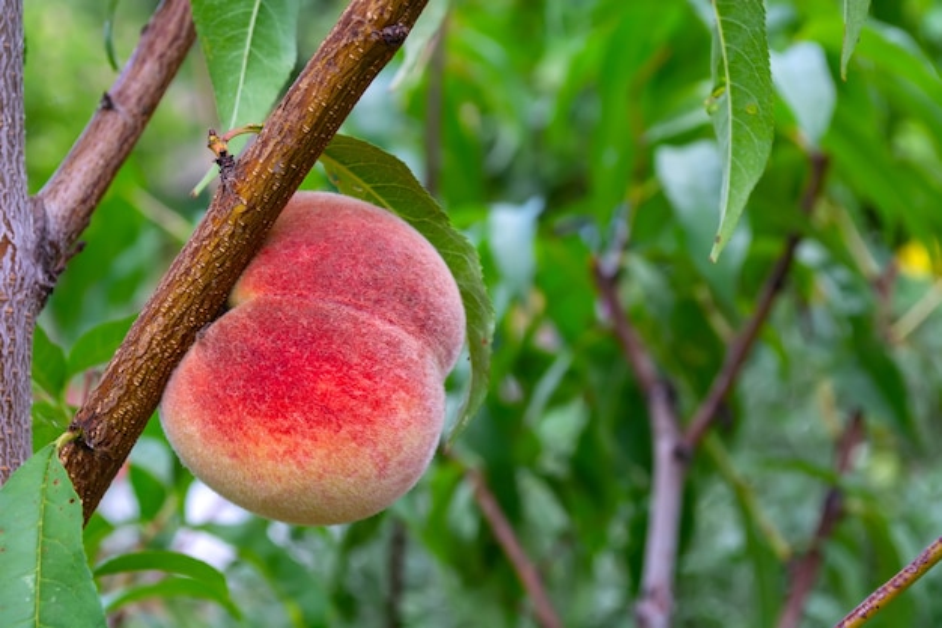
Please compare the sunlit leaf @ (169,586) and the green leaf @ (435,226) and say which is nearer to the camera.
the green leaf

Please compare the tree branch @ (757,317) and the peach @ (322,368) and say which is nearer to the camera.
the peach

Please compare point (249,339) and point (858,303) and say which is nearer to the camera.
point (249,339)

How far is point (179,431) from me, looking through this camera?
395 mm

